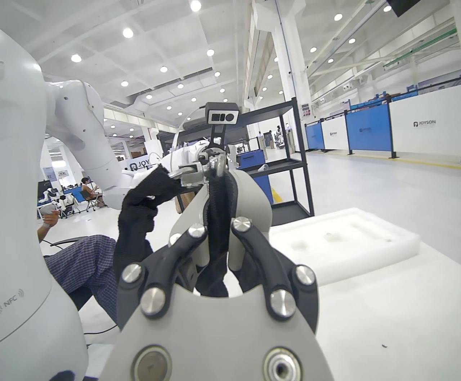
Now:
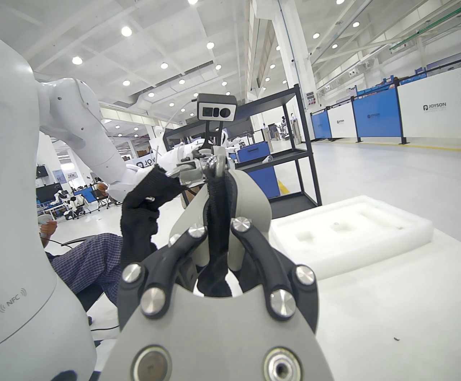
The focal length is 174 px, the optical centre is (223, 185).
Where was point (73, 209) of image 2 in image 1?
[62, 208]
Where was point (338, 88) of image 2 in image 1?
[332, 102]
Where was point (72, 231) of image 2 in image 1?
[60, 231]
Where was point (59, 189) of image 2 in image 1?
[49, 187]
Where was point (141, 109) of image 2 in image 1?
[138, 110]
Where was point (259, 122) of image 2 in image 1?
[254, 130]
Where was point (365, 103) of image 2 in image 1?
[357, 117]
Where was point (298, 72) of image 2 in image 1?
[294, 84]
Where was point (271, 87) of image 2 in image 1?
[268, 97]
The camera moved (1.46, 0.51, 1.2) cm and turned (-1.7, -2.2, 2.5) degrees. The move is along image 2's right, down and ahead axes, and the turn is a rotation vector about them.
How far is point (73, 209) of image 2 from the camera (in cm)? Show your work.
Same point in image 1: (62, 208)
Lens distortion: small
With the camera's turn undone = (62, 208) rotated by (1.7, 2.2, -2.5) degrees = (76, 209)
Disparity in x = 76 - 73 = 3 px, too small to triangulate
Estimated depth ≈ 487.6 cm
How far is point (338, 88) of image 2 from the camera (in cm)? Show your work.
Same point in image 1: (332, 102)
Lens distortion: too large to triangulate
Estimated depth ≈ 545.3 cm
